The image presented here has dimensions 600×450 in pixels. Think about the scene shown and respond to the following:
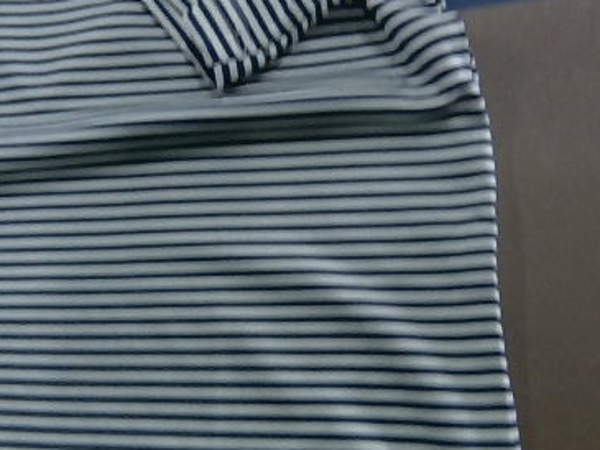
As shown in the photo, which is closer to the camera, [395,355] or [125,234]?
[395,355]

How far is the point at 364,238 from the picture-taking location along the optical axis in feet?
0.959

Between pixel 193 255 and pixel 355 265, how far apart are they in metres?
0.066

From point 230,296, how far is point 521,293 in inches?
4.33

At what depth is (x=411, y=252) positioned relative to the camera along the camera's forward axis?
28.7cm

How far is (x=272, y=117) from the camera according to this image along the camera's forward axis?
12.19 inches

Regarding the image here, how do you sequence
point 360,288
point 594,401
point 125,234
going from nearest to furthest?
point 594,401 → point 360,288 → point 125,234

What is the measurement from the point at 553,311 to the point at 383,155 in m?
0.087

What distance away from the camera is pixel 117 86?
0.330m

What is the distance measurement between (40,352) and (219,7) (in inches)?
6.33

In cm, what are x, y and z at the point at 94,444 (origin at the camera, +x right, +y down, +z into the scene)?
(-7.9, 8.5, 29.2)

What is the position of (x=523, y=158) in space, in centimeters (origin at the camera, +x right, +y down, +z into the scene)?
(8.5, -2.5, 28.7)

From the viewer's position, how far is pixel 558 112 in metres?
0.289

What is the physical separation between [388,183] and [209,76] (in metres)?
0.088

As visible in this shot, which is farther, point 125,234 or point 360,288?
point 125,234

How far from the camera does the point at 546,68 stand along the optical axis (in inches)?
11.57

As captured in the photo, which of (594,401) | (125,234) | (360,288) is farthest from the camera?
(125,234)

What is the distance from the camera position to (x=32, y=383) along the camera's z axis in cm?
30.4

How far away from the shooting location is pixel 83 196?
321 mm

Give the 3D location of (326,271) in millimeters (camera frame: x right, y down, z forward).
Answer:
(10, 18, 292)

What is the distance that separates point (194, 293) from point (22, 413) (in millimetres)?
84

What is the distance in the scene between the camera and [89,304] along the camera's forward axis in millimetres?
309

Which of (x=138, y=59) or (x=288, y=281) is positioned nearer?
(x=288, y=281)
